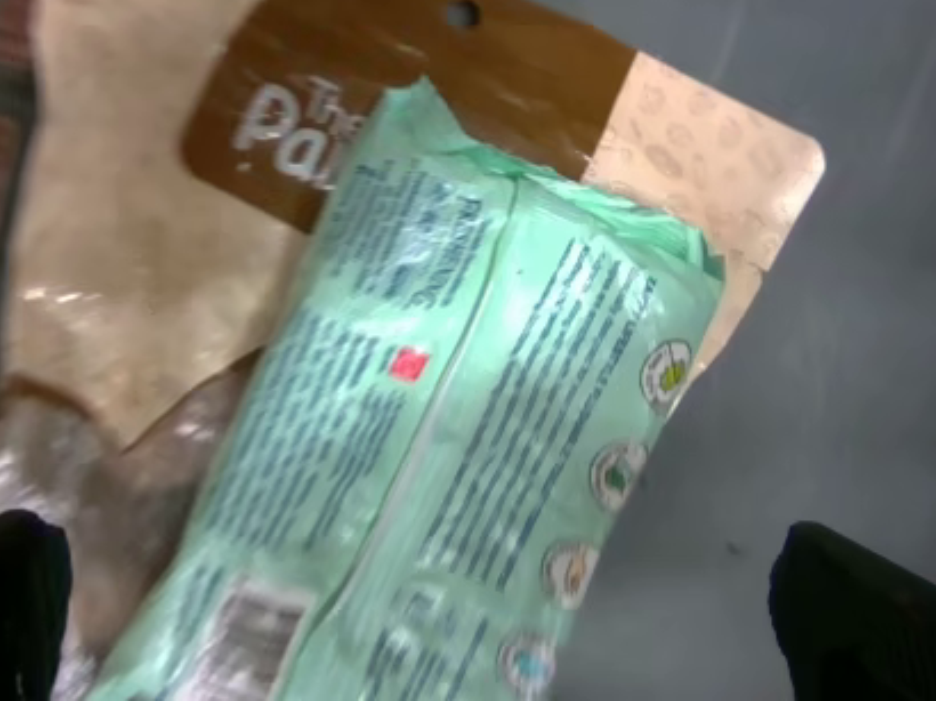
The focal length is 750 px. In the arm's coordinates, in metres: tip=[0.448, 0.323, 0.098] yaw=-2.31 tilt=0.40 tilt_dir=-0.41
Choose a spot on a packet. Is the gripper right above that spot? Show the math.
Packet: pixel (480, 361)
Spot straight below the gripper: (432, 478)
Error right in the picture ≈ 0.008 m
Error up in the picture ≈ 0.019 m
Picture right, in the arm's axes = (cos(yaw), sin(yaw)) = (cos(-2.31), sin(-2.31)) = (-0.674, -0.739)
Picture up, in the arm's axes = (-sin(yaw), cos(yaw)) = (0.739, -0.674)
Move = error right · picture right + error up · picture up = 0.008 · (-0.674, -0.739) + 0.019 · (0.739, -0.674) = (0.009, -0.019) m
Target = tip + move = (0.448, 0.323) + (0.009, -0.019) = (0.457, 0.304) m
Distance to move = √(0.009² + (-0.019)²) = 0.021 m
Lined up (within 0.02 m)? 0.021 ≥ 0.02, so no
